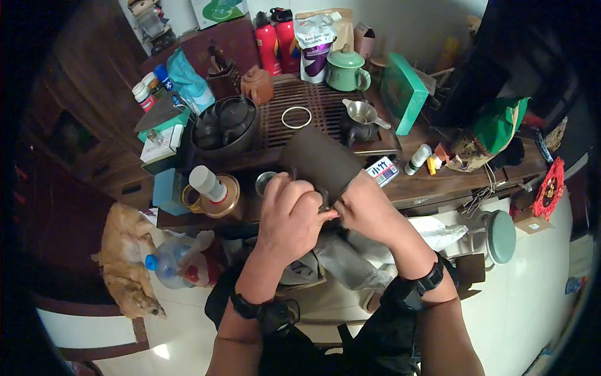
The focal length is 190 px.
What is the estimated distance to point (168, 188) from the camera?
37.9 centimetres

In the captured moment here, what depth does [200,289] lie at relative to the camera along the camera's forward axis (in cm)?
59.5

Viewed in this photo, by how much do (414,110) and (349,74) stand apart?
7.22 inches

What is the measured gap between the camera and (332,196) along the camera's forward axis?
239 mm

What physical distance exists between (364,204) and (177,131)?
0.463 meters

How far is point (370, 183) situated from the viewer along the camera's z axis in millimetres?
230

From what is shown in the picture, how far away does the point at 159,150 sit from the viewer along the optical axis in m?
0.373

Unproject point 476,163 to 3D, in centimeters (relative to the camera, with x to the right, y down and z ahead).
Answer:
(44.7, -7.6, 35.9)

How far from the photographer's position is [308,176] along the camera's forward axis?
9.33 inches

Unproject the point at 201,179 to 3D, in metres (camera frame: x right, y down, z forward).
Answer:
(-0.186, -0.023, 0.304)

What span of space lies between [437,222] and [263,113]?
0.639 m

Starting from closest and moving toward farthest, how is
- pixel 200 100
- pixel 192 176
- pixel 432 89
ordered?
pixel 192 176
pixel 200 100
pixel 432 89

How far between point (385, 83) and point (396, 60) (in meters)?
0.094

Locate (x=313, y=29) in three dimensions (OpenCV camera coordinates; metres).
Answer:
(0.015, -0.380, 0.331)

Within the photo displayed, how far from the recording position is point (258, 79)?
0.403 m

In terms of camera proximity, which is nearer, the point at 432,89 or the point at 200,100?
the point at 200,100

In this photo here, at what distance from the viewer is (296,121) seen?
1.431 ft

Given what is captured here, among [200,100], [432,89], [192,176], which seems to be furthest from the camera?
[432,89]

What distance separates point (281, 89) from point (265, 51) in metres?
0.153

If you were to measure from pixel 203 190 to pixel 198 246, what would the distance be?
291 millimetres

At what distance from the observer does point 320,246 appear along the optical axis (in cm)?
60.9
